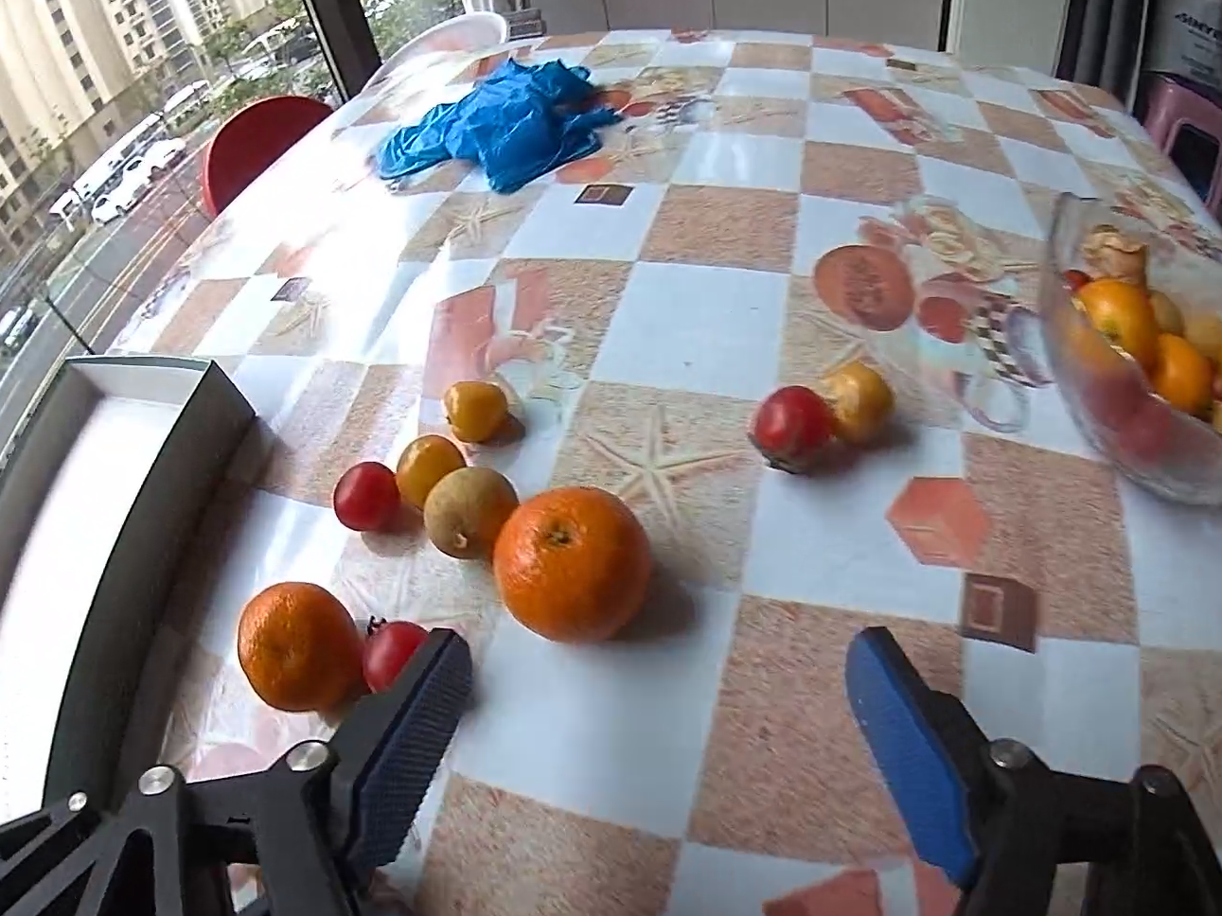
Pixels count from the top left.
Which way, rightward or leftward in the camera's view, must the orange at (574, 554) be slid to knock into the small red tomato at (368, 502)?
leftward

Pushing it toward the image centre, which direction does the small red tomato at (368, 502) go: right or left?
right

